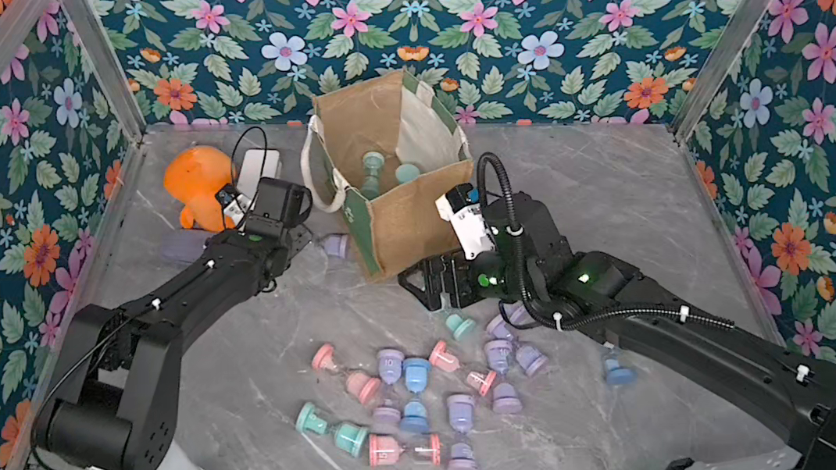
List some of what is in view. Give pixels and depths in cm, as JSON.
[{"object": "purple hourglass", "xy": [390, 360], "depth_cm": 87.1}, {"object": "teal hourglass near bag", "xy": [373, 160], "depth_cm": 112.3}, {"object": "purple hourglass right pair", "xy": [530, 360], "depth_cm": 87.7}, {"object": "blue hourglass", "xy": [416, 370], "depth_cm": 87.7}]
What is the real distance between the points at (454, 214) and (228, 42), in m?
0.618
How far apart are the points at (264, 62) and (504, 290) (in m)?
0.698
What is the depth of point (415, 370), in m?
0.877
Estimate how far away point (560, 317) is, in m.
0.569
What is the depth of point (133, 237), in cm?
106.1
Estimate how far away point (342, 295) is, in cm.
97.5
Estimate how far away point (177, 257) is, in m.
0.992
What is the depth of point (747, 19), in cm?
103.1
